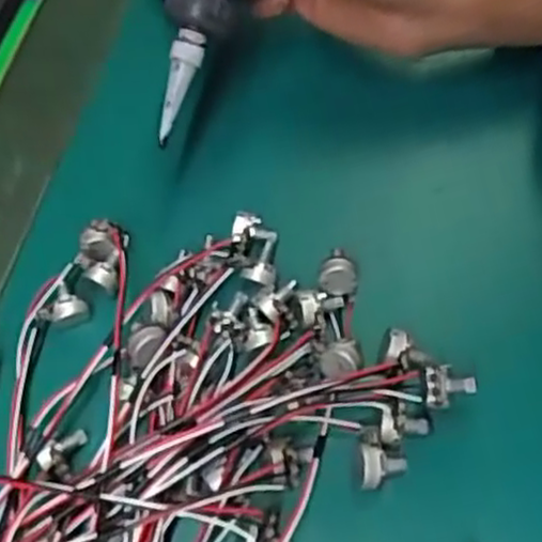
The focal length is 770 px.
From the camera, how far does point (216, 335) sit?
32.0 centimetres

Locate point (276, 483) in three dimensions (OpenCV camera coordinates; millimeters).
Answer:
(2, 78, 294)

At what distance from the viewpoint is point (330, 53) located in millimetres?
367

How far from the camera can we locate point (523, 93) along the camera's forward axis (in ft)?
1.209

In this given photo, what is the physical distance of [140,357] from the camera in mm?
317

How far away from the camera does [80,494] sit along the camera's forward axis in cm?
28.7

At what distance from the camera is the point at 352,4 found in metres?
0.327

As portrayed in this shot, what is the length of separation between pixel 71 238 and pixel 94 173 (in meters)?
0.033

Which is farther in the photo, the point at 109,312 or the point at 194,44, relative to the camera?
the point at 109,312

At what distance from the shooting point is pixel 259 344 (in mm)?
319

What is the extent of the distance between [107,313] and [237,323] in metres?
0.064

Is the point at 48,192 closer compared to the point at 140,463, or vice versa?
the point at 140,463

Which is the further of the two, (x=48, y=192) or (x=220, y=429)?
(x=48, y=192)

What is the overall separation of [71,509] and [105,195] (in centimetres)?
14.4

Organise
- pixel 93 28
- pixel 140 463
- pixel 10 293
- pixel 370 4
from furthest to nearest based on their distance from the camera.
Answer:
pixel 93 28 → pixel 10 293 → pixel 370 4 → pixel 140 463

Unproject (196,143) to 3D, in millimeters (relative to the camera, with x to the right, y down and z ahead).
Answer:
(-36, -62, 370)

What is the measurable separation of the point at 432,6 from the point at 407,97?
67 millimetres

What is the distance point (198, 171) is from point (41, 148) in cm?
7.7

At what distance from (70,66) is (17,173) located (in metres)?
0.060

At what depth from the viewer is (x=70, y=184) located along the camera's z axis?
0.365 meters

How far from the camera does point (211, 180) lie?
37.7 cm

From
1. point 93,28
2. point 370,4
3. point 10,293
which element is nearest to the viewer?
point 370,4

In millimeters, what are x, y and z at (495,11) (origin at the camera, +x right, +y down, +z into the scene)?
(97, -112, 322)
